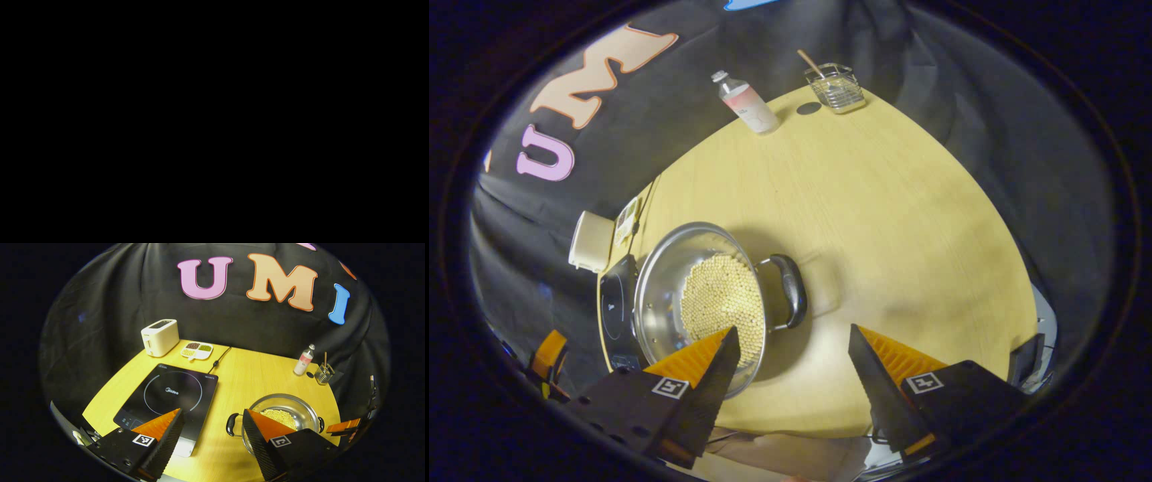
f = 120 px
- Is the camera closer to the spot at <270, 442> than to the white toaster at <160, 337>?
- Yes.
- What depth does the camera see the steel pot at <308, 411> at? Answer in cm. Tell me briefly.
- The depth is 25.5 cm.
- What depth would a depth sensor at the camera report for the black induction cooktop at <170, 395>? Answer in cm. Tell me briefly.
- 33.9 cm.
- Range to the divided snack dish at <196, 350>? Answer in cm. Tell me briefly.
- Around 62.5 cm.
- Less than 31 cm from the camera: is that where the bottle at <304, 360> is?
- No.
